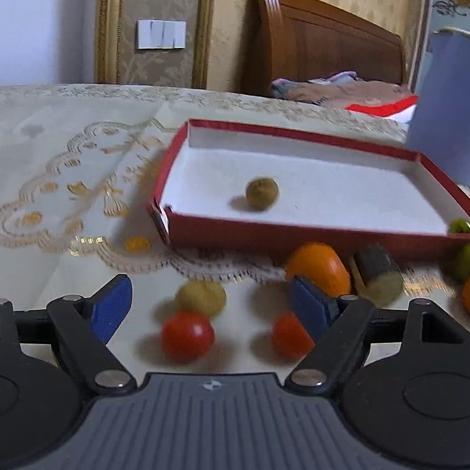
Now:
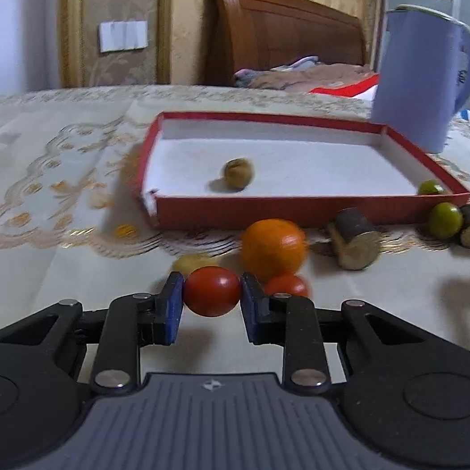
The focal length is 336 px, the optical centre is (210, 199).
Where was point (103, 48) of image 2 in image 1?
[140, 45]
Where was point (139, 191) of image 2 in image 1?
[156, 203]
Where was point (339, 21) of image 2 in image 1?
[381, 38]
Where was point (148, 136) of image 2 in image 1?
[174, 144]
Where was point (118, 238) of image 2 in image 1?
[128, 251]
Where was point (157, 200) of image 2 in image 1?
[171, 218]
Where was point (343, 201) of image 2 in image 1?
[369, 235]
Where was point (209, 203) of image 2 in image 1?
[225, 225]
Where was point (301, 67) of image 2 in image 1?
[339, 81]
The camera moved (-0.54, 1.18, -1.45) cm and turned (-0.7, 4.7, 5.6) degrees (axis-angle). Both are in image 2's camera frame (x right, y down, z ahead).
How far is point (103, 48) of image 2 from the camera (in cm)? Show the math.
Same point in image 1: (140, 45)
Lens distortion: too large to triangulate
Estimated depth ~ 89.9 cm
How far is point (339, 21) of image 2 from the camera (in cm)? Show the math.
Same point in image 1: (381, 38)
Lens distortion: too large to triangulate
Estimated depth ~ 197.5 cm
